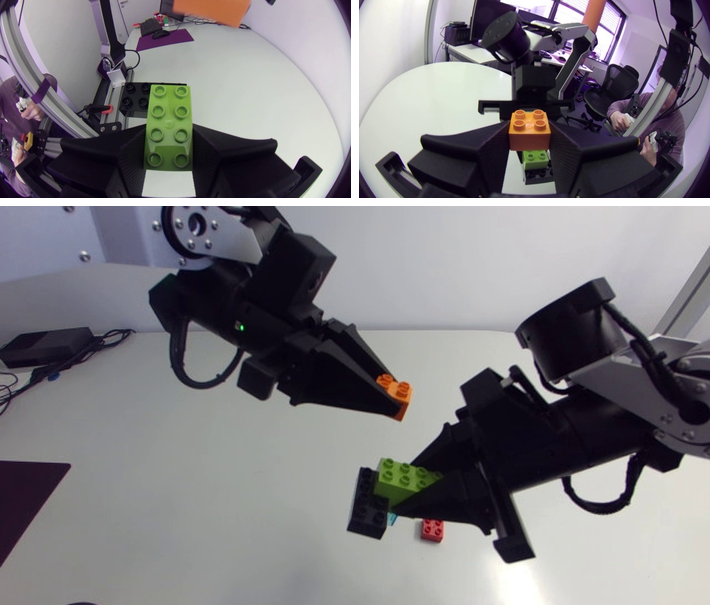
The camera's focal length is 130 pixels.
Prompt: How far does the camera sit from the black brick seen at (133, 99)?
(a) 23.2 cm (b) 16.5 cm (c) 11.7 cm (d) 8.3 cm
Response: (c)

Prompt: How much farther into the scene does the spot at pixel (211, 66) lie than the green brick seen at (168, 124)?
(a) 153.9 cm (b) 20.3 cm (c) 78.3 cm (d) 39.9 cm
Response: (d)

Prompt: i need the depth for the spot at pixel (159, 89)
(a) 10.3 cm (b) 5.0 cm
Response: (a)

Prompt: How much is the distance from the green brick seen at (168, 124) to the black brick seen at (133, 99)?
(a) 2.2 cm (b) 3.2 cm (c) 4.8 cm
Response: (c)

